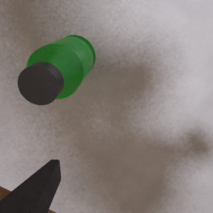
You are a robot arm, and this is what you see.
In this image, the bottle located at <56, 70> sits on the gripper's left.
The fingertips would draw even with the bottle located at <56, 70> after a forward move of 7 cm.
